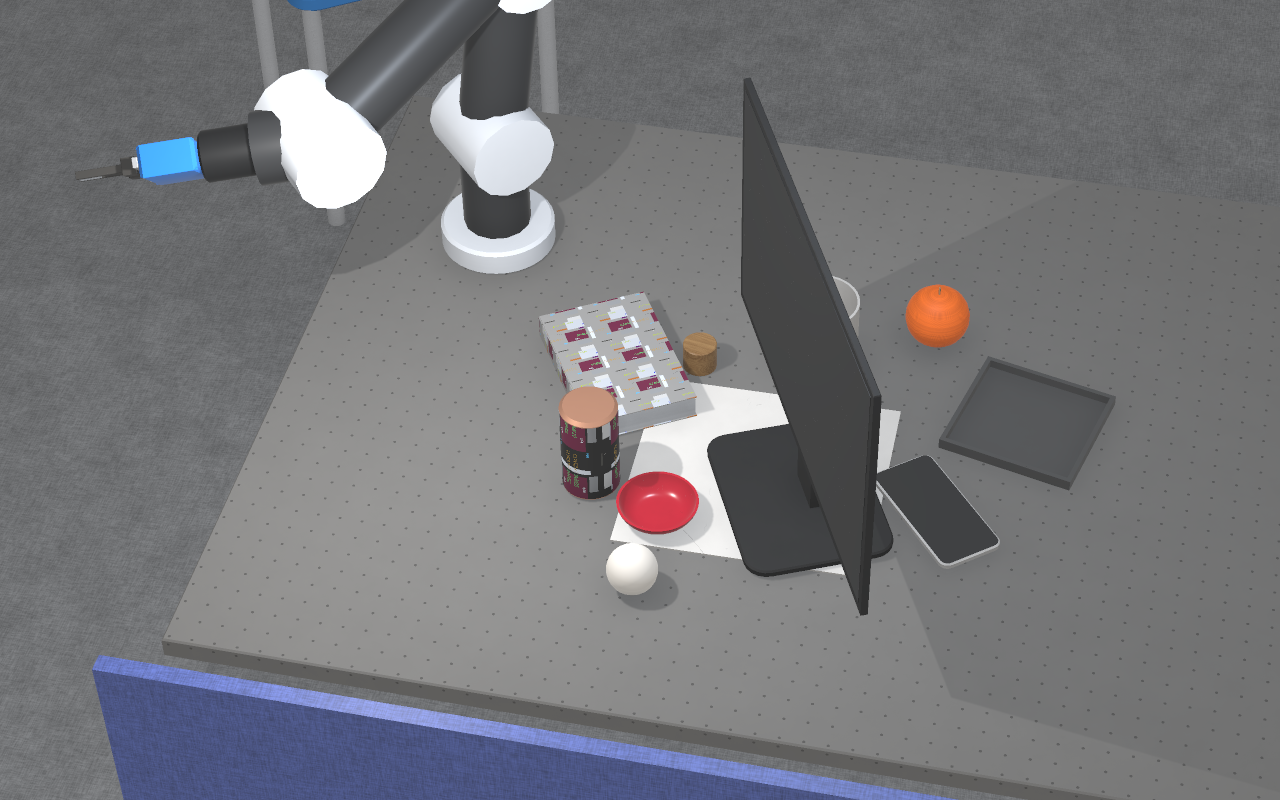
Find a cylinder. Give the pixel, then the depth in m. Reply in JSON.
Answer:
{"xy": [699, 354], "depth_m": 3.170}

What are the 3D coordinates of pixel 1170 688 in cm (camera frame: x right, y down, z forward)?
(55.8, 30.4, 284.3)

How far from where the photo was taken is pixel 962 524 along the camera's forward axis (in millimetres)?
3003

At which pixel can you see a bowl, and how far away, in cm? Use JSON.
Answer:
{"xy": [657, 502], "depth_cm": 304.1}

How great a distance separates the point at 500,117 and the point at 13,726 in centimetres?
115.7

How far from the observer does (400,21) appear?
3.00m

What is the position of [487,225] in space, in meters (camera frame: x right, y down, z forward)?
(-0.187, -0.214, 3.312)

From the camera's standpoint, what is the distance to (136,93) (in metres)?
4.70

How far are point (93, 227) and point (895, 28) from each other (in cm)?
144.9

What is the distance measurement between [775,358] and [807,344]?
183 millimetres

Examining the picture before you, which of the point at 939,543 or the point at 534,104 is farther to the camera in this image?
the point at 534,104

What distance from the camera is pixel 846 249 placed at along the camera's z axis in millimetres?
3354

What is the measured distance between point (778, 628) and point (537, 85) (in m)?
1.98

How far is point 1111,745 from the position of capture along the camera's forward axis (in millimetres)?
2790

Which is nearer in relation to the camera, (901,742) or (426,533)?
(901,742)

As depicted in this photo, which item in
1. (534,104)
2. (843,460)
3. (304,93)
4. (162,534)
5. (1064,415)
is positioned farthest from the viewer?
(534,104)

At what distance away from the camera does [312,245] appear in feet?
14.45

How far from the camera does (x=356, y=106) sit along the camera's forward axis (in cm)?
295.2

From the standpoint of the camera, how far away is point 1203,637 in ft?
9.49
